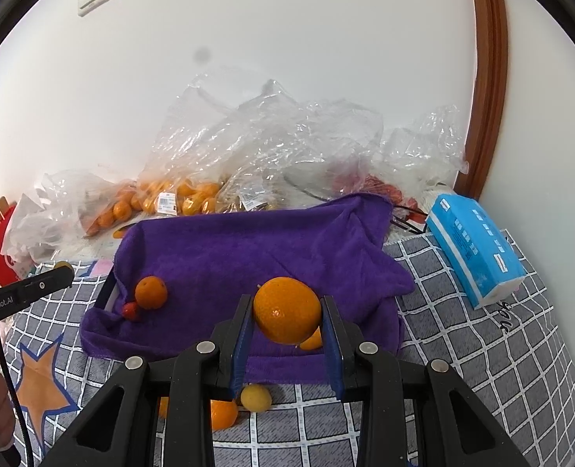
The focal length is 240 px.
* **closer to viewer the surface at column 416, row 345 vs the surface at column 264, row 213:** surface at column 416, row 345
* **measured distance the surface at column 99, row 258 to the surface at column 380, row 212 (cm):** 45.7
* **the surface at column 380, row 212 or the surface at column 420, row 419 farther away:** surface at column 380, row 212
* **the surface at column 439, row 142 range from camera (cm):** 32.6
* **camera-to-surface at column 99, row 258 distance (cm):** 31.8
* **depth reading for the surface at column 371, row 102 (cm):** 37.9
* **true distance the surface at column 416, row 345 to the surface at column 439, row 142 (cm):** 32.2
